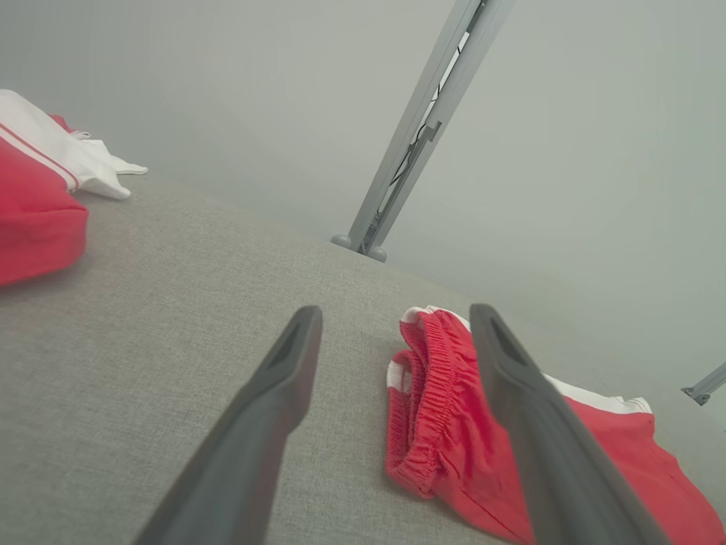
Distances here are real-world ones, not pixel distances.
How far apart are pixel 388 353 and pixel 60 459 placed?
0.642ft

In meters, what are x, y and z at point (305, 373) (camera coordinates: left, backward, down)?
(0.013, -0.087, 0.023)

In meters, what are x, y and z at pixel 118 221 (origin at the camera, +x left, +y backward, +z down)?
(0.185, -0.298, -0.039)

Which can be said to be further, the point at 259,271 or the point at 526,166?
the point at 526,166

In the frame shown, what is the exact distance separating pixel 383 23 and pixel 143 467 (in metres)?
0.57

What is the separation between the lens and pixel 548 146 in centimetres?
60.5

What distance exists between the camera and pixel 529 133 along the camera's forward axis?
594 millimetres

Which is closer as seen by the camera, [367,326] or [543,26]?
[367,326]

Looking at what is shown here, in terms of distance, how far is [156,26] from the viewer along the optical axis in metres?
0.52

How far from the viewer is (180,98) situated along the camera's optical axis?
1.900ft

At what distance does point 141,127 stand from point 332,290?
1.587 ft

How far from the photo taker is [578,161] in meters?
0.61

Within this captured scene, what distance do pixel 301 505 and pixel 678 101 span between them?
2.536ft

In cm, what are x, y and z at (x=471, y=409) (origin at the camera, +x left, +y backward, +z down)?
(-6.2, -20.9, 7.8)

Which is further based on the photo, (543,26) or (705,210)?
(705,210)

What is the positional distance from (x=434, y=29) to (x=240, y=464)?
602mm

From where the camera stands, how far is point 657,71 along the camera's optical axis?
530 millimetres

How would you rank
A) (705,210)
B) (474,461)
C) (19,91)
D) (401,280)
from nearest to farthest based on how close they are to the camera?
(474,461)
(401,280)
(19,91)
(705,210)

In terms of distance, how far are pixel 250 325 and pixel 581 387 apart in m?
0.35

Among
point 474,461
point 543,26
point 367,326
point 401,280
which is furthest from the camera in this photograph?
point 543,26

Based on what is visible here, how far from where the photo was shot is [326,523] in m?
0.18

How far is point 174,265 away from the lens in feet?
0.92

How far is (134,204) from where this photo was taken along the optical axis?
1.072 ft
